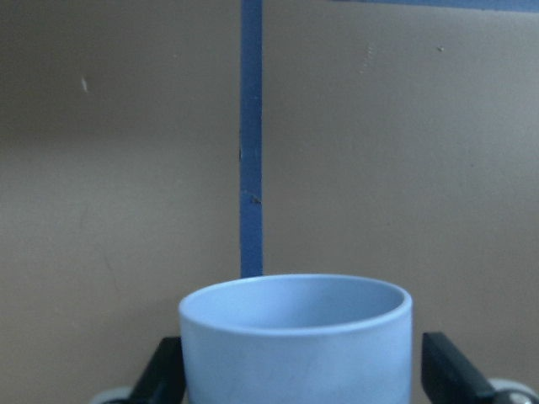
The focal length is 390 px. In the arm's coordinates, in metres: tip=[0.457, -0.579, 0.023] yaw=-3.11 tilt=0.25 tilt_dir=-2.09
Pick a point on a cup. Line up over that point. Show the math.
Cup: pixel (295, 346)
Where the gripper would land: (300, 344)
Offset right in the image ≈ -0.011 m
Offset up in the image ≈ 0.010 m
Image right, in the arm's axes = (cos(yaw), sin(yaw)) = (cos(-3.11), sin(-3.11)) = (-1.000, -0.032)
Image up, in the arm's axes = (-sin(yaw), cos(yaw)) = (0.032, -1.000)
Move = offset right × image right + offset up × image up = -0.011 × (-1.000, -0.032) + 0.010 × (0.032, -1.000) = (0.011, -0.010) m
New position = tip + move = (0.457, -0.579) + (0.011, -0.010) = (0.468, -0.589) m
Length of the move = √(0.011² + (-0.010)²) = 0.015 m
Lined up before the move (within 0.02 m)? 0.015 < 0.02, so yes
